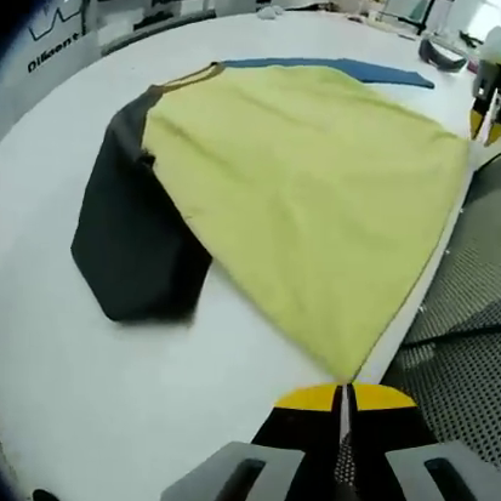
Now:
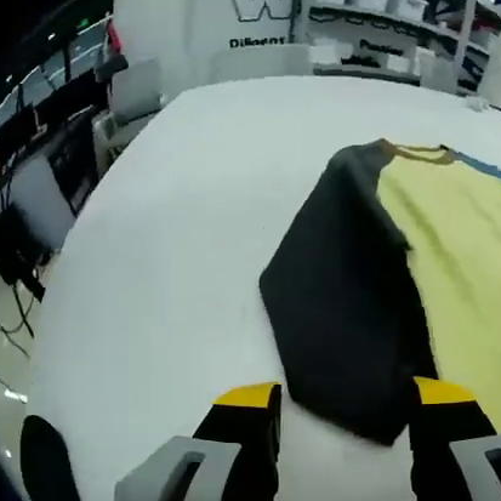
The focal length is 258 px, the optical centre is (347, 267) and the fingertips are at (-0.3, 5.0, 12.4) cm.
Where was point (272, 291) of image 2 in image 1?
[80, 252]
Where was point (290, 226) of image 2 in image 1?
[84, 198]
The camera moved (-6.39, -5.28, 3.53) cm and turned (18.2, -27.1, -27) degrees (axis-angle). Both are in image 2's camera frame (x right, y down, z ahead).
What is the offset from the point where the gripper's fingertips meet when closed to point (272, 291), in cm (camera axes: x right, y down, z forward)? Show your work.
In image 1: (80, 252)
Lens distortion: too large to triangulate
Depth ≈ 16.6 cm
Right of the camera ≈ -5.0 cm
Down from the camera ≈ 1.6 cm
From the fingertips = (right, down, depth) - fingertips = (-5.0, 1.6, 16.6) - (-0.3, 5.0, 12.4) = (-4.7, -3.4, 4.2) cm
Is that point where the fingertips would close? no
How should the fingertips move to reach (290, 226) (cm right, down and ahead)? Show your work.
In image 1: (84, 198)
Lens distortion: too large to triangulate
Depth ≈ 21.0 cm
Right of the camera ≈ -4.8 cm
Down from the camera ≈ -3.4 cm
From the fingertips = (right, down, depth) - fingertips = (-4.8, -3.4, 21.0) - (-0.3, 5.0, 12.4) = (-4.5, -8.4, 8.6) cm
Is that point where the fingertips would close? no
